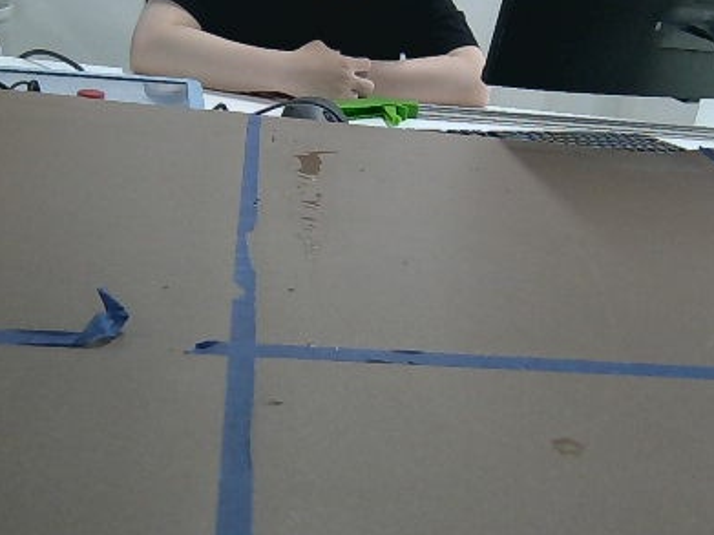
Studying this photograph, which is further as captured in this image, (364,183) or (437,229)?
(364,183)

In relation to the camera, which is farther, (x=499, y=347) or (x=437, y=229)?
(x=437, y=229)

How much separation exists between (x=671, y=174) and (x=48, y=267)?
0.50 metres

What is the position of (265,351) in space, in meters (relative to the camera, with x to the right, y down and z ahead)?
(-0.035, 0.032, 0.329)

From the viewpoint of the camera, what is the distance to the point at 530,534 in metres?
0.25

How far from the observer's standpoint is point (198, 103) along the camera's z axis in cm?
102.0

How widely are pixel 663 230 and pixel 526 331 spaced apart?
0.21 m

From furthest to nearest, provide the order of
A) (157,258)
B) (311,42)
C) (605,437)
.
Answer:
(311,42)
(157,258)
(605,437)

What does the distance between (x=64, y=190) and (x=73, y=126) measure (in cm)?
13.5

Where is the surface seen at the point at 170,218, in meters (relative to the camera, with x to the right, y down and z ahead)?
(-0.099, -0.026, 0.451)

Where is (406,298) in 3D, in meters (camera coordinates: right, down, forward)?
(0.023, 0.014, 0.391)

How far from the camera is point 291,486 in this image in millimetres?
255

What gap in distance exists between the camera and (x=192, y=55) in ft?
4.03

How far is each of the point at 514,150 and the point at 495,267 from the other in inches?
10.52

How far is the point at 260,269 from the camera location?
1.318ft

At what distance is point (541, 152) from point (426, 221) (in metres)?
0.23

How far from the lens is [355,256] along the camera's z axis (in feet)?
1.41

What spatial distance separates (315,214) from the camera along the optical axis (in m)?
0.48

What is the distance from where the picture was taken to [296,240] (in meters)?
0.44

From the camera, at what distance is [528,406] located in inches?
12.40

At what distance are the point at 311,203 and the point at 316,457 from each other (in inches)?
9.93

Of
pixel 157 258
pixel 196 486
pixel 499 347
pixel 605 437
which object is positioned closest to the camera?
pixel 196 486

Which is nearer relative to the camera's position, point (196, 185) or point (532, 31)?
point (196, 185)
